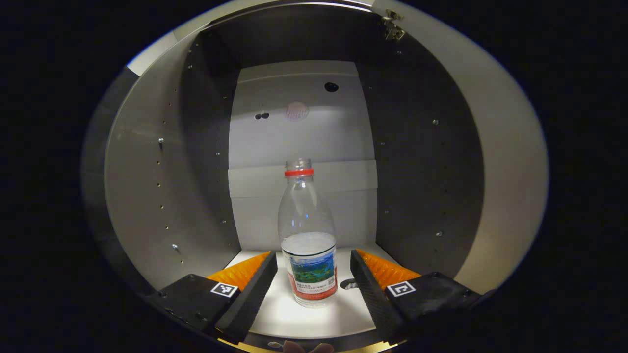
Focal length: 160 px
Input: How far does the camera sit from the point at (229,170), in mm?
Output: 321 mm
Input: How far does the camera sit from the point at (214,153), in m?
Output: 0.265 m
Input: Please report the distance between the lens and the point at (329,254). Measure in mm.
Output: 147 mm
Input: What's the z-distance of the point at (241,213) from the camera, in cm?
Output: 32.4 cm
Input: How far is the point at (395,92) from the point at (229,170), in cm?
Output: 38.6 cm
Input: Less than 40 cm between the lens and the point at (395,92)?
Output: Yes
